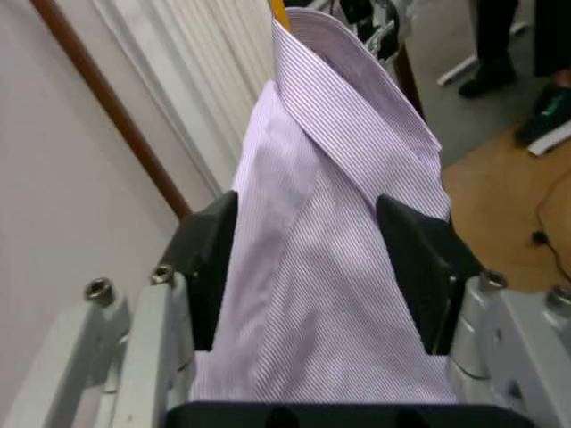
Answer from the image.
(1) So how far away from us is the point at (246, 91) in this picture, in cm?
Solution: Looks like 111.9 cm.
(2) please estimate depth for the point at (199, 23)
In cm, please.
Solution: 99.1 cm.
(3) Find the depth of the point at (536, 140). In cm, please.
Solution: About 118.7 cm from the camera.
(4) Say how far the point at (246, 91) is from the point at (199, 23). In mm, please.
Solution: About 238 mm apart.
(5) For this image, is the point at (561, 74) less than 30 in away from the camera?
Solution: nope
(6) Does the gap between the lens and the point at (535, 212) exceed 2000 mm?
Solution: nope
